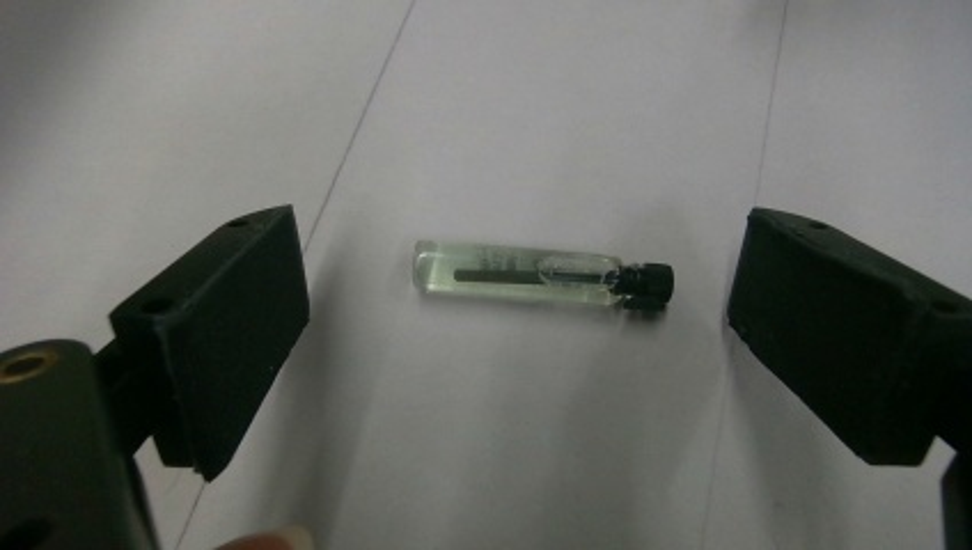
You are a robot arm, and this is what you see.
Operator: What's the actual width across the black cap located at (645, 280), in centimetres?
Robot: I'd estimate 1.2 cm.
